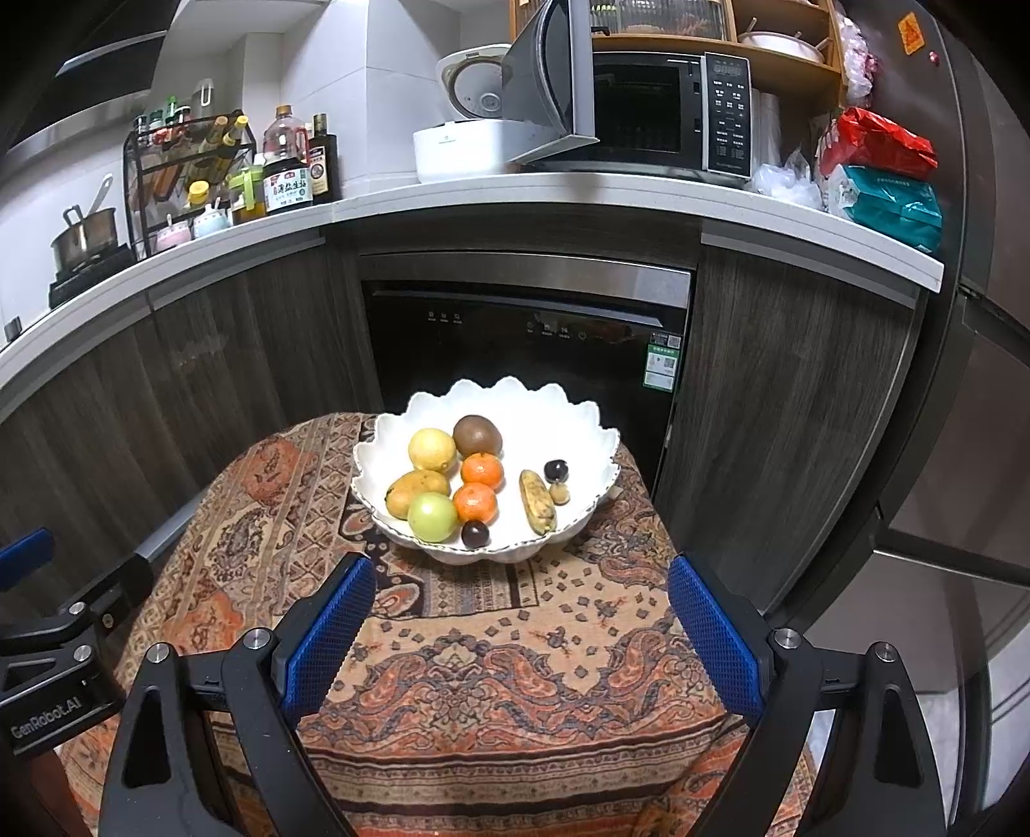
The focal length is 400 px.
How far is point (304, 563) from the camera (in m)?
0.361
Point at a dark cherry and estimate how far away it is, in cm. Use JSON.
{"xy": [474, 533], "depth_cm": 36.6}
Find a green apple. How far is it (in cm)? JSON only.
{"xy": [430, 516], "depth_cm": 35.7}
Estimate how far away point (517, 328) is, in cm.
59.7
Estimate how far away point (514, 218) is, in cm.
49.7
